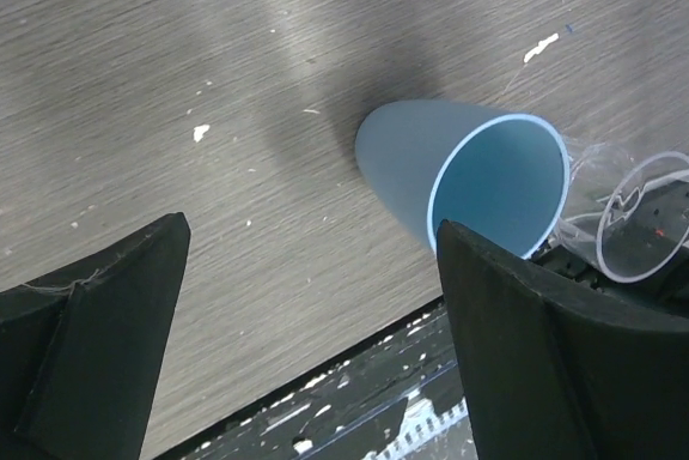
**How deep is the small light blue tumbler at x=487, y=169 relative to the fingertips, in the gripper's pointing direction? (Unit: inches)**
3.4in

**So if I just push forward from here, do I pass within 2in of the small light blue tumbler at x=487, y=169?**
nope

